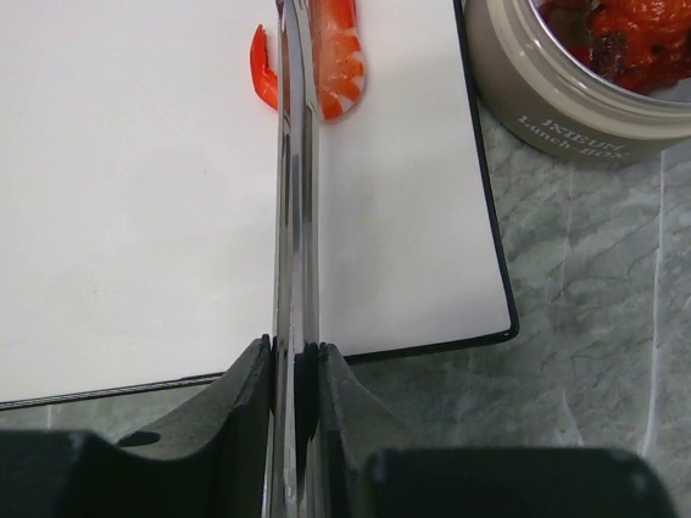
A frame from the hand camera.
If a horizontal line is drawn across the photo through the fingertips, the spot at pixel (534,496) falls below it.
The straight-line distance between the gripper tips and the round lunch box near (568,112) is 13 cm.
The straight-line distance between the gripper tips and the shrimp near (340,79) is 11 cm.
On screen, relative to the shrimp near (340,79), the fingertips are lower.
